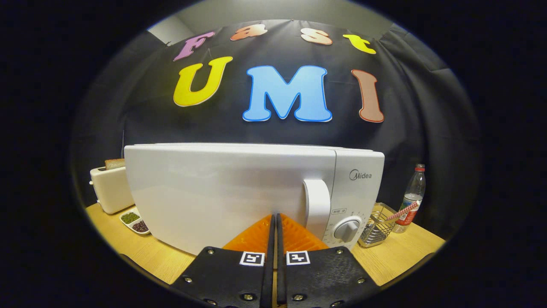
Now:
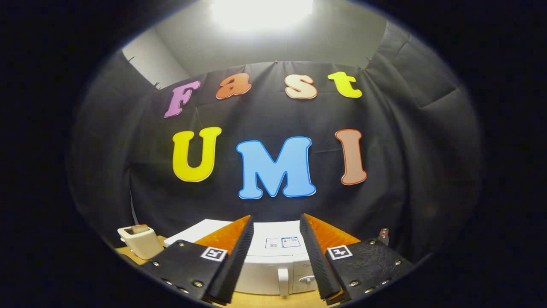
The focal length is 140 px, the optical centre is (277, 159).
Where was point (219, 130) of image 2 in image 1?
[230, 58]
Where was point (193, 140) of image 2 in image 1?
[201, 70]
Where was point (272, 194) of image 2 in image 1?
[282, 115]
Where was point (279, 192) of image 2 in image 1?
[290, 113]
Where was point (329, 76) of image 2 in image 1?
[344, 35]
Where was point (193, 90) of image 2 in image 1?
[207, 38]
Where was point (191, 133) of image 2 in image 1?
[200, 65]
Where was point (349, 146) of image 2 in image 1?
[365, 85]
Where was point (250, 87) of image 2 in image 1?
[266, 31]
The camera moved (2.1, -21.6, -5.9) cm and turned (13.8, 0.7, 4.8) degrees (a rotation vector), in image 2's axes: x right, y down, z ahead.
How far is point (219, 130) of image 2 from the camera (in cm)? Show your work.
In image 1: (230, 58)
Lens distortion: too large to triangulate
Depth ≈ 61.6 cm
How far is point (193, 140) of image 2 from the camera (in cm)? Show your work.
In image 1: (201, 70)
Lens distortion: too large to triangulate
Depth ≈ 61.0 cm
